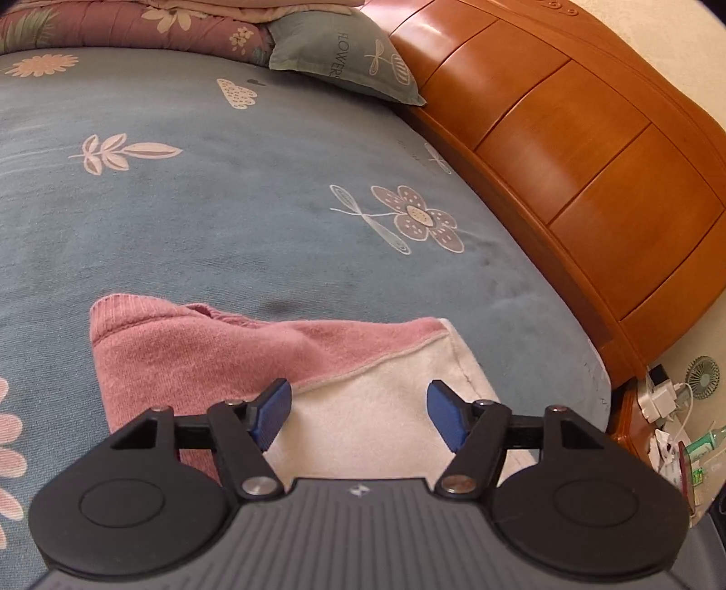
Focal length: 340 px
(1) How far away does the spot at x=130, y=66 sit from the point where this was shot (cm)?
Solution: Roughly 35.9 cm.
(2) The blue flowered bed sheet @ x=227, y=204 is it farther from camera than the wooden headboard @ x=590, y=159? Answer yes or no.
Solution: no
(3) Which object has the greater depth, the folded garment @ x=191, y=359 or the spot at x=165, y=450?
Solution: The folded garment @ x=191, y=359 is farther.
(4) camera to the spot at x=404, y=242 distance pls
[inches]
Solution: About 16.2 in from the camera.
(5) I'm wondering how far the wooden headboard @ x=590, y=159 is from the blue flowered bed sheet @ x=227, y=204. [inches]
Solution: 27.8 in
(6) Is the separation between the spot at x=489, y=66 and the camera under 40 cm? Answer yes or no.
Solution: no
